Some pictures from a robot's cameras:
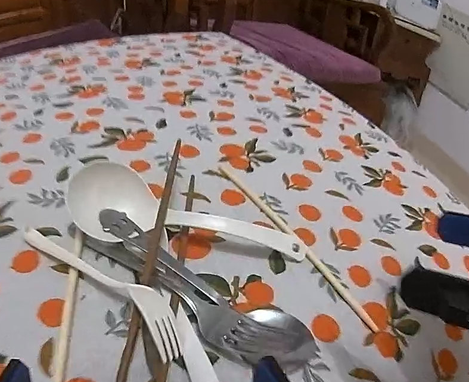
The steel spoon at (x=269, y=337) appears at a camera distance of 201 mm.
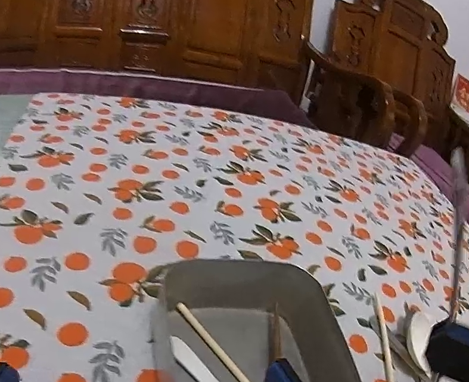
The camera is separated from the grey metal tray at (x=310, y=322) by 268 mm.
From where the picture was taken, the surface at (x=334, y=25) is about 1353 mm away.
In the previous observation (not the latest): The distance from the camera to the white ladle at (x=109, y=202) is 240 mm.
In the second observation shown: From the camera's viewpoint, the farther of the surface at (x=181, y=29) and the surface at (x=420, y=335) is the surface at (x=181, y=29).
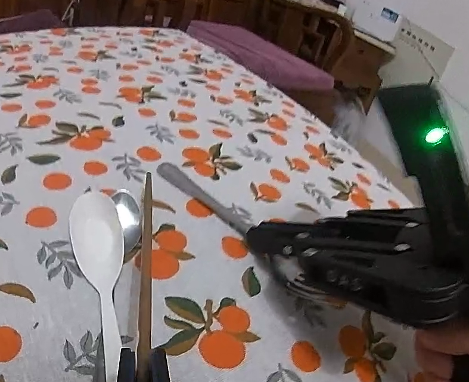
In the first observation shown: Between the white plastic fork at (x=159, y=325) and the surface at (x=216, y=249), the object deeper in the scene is the surface at (x=216, y=249).
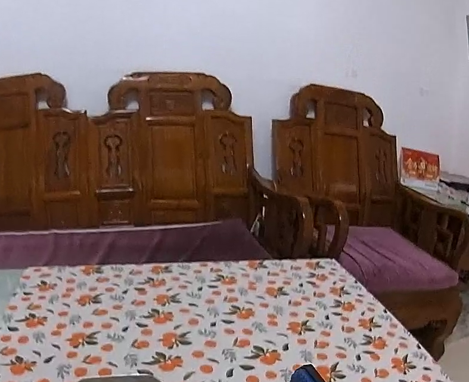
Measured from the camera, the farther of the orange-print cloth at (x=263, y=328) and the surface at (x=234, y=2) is the surface at (x=234, y=2).
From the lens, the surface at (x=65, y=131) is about 1424 mm away.
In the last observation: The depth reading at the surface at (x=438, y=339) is 1310 mm.
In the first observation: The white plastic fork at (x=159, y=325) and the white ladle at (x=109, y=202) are 98 mm apart.
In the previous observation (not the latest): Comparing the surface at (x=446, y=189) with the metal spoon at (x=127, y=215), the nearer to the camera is the surface at (x=446, y=189).
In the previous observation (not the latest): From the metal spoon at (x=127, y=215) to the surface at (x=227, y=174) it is 124 mm.
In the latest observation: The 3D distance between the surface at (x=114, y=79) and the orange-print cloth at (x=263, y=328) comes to 1244 mm.
